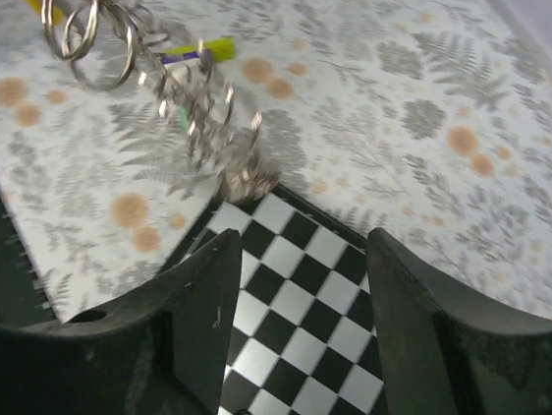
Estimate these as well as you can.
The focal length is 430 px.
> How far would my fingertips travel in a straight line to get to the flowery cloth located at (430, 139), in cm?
about 44.9 centimetres
